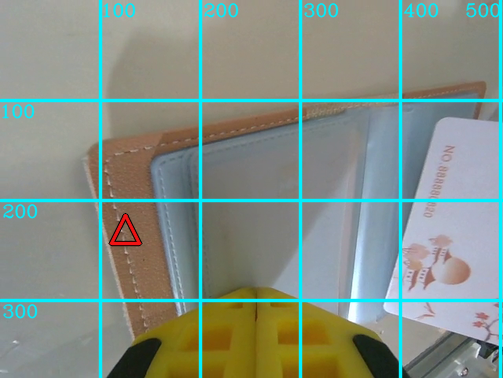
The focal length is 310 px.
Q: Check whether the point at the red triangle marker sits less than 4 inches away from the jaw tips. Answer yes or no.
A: Yes.
